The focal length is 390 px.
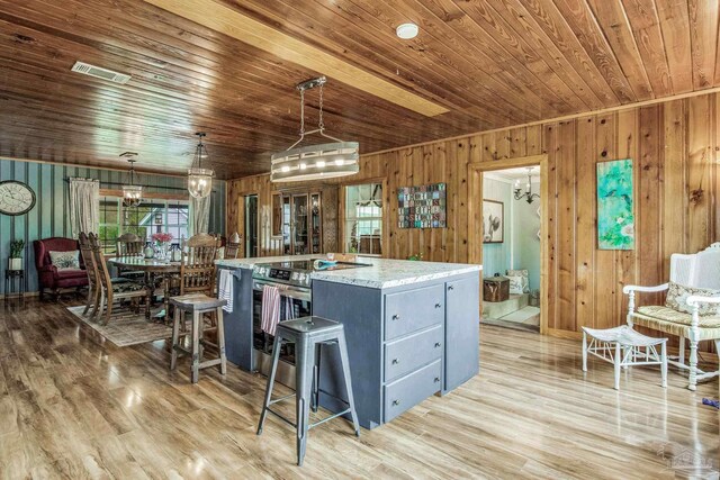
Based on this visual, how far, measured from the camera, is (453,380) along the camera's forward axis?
297 cm

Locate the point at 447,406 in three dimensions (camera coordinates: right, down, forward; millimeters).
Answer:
(603, 1152, 2705)

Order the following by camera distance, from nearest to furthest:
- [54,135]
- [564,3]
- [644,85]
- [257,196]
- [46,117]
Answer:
[564,3]
[644,85]
[46,117]
[54,135]
[257,196]

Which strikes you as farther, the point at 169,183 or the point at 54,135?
the point at 169,183

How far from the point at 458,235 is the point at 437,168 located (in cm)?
101

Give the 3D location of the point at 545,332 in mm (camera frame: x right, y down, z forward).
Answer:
(2145, 1069, 4531)

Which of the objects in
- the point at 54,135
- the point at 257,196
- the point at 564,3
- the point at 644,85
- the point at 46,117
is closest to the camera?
the point at 564,3

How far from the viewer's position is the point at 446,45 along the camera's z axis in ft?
8.83

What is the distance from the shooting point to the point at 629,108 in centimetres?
396

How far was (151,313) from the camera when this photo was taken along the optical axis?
553 centimetres

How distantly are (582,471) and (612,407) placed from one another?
0.94m

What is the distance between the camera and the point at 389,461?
2.05m

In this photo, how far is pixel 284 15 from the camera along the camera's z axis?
2.31 metres

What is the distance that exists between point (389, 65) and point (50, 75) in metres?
2.77

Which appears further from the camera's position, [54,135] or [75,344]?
[54,135]

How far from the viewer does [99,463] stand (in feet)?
6.58

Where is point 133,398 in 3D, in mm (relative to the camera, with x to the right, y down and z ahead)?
(-1614, 1129, 2783)

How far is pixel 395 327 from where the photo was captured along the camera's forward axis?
2395 millimetres

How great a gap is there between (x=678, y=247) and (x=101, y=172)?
30.6 ft

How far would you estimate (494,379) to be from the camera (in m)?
3.20

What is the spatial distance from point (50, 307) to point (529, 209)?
8469 mm

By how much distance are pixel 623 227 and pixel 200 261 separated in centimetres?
454

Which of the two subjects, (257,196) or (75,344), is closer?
(75,344)
